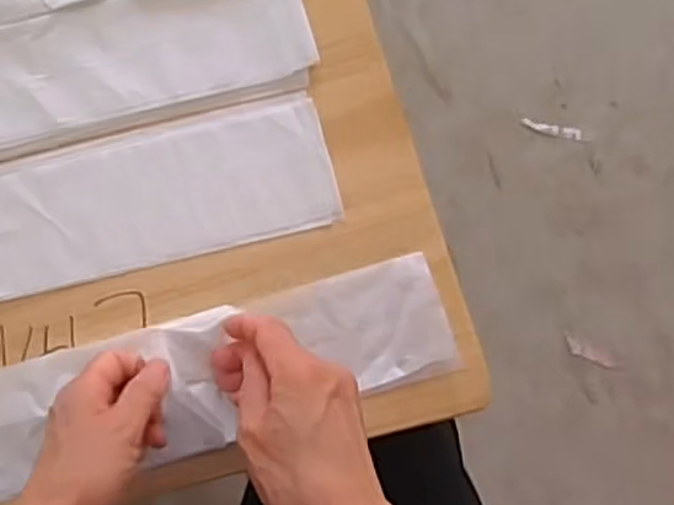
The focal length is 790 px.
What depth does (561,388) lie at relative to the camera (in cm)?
104.2

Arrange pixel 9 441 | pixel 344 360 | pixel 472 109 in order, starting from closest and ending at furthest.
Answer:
pixel 9 441 → pixel 344 360 → pixel 472 109

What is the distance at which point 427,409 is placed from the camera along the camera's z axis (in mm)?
502

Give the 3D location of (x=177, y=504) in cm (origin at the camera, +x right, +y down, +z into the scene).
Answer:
(-18.3, 28.5, 89.5)

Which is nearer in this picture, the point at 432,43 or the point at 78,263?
the point at 78,263

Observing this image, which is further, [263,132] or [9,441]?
[263,132]

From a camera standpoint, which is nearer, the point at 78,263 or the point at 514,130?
the point at 78,263

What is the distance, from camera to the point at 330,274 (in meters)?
0.508

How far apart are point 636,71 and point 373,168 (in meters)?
0.686

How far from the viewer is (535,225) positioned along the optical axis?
1.044 meters

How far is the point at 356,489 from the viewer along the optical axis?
0.381 m

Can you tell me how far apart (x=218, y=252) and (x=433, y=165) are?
23.34 inches

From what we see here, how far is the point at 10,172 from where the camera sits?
46.1 centimetres

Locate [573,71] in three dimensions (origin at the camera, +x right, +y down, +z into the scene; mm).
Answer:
(280, -228, 1075)

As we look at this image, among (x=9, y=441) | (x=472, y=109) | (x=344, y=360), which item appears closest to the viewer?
(x=9, y=441)

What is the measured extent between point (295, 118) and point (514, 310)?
599 mm

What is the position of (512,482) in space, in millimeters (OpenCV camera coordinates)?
(190, 266, 1027)

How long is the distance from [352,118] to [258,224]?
9.1cm

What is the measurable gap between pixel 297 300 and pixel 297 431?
129 mm

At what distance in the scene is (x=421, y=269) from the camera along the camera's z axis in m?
0.513

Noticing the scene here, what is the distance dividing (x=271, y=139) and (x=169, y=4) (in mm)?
112

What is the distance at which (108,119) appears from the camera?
19.01 inches

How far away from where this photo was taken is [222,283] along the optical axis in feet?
1.618
